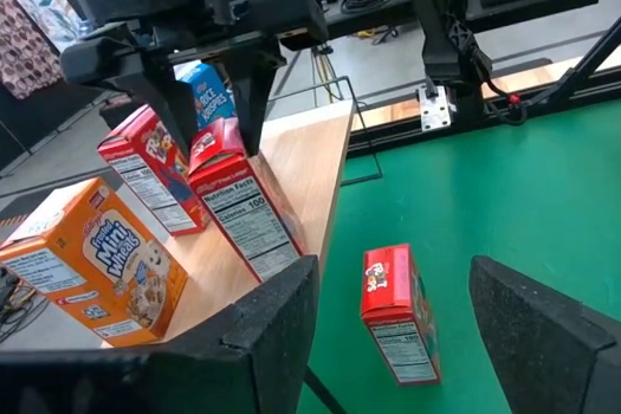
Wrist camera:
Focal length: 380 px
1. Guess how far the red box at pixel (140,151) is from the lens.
0.35 m
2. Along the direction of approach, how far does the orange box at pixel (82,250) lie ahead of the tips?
0.14 m
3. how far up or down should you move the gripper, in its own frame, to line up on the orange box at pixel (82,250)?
down by 0.06 m
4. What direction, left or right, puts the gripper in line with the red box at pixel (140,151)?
left
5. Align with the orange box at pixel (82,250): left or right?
left
